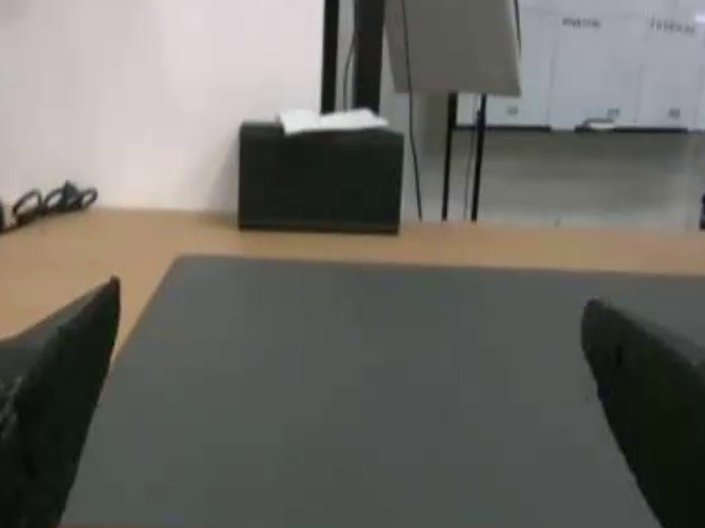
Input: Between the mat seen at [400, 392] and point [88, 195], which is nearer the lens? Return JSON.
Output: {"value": "mat seen at [400, 392]"}
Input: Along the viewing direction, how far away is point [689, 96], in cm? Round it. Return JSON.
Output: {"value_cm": 320}
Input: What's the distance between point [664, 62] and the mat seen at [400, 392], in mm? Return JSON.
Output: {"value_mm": 3260}
